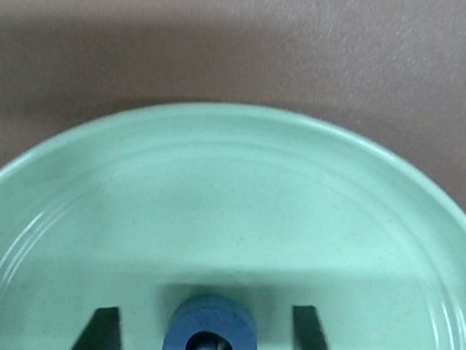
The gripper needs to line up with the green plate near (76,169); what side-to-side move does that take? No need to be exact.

left: 39mm

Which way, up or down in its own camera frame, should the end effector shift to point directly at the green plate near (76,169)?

up

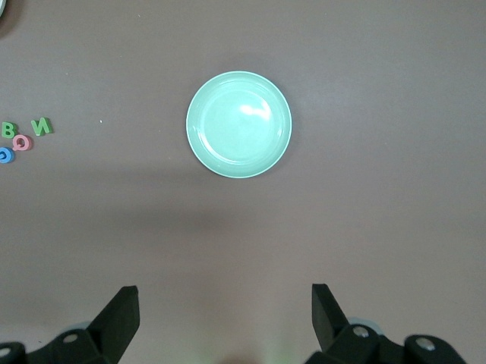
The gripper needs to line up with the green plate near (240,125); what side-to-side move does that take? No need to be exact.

right: 6mm

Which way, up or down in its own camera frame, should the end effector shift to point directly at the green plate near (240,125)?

up

